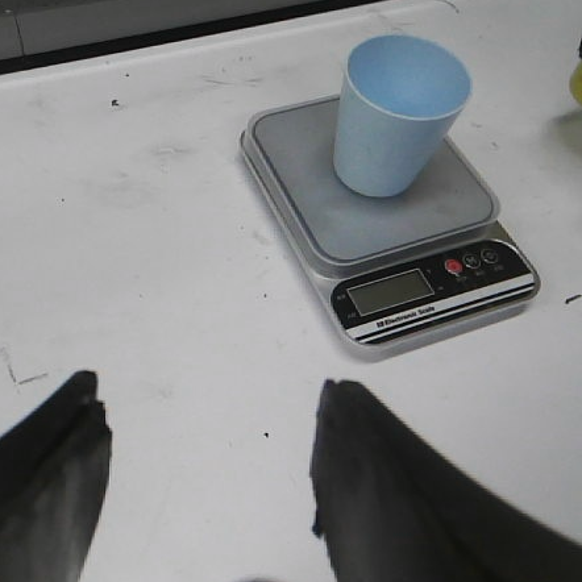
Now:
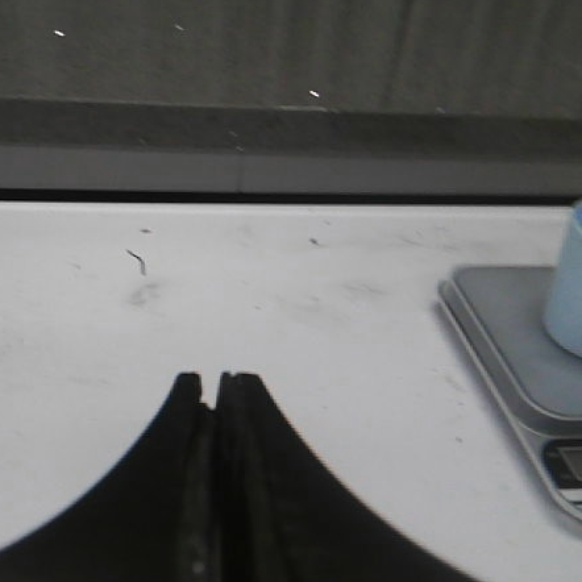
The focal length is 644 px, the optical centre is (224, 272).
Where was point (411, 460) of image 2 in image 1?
[223, 327]
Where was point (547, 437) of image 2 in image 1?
[336, 281]
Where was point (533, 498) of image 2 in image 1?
[330, 336]
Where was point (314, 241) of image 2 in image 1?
[114, 102]
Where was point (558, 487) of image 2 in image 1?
[344, 327]
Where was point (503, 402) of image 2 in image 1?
[299, 254]
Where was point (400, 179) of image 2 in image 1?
[196, 8]
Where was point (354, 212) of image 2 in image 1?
[154, 56]
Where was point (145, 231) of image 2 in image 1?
out of view
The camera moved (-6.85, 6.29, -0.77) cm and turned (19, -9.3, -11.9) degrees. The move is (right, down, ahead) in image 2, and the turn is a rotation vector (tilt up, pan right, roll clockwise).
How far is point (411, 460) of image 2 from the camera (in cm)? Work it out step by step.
Match in image 1: (223, 327)
Lens distortion: small
Without the rotation = (223, 327) rotated by (-19, 9.3, 11.9) degrees = (297, 568)
Disparity in x = 297 - 411 = -114 px
Pixels from centre = 297 - 224 = 73 px
Depth = (focal length * move right - pixels from centre * move ahead) / disparity = (644 * (-6.85) - 73 * (-0.77)) / (-114) = (-4411.4 - (-56.21)) / (-114) = -4355.19 / (-114) = 38.2 cm
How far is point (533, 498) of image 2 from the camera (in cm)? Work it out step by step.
Match in image 1: (330, 336)
Lens distortion: small
Without the rotation = (330, 336) rotated by (-19, 9.3, 11.9) degrees = (416, 611)
Disparity in x = 416 - 533 = -117 px
Pixels from centre = 416 - 224 = 192 px
Depth = (focal length * move right - pixels from centre * move ahead) / disparity = (644 * (-6.85) - 192 * (-0.77)) / (-117) = (-4411.4 - (-147.84)) / (-117) = -4263.56 / (-117) = 36.4 cm
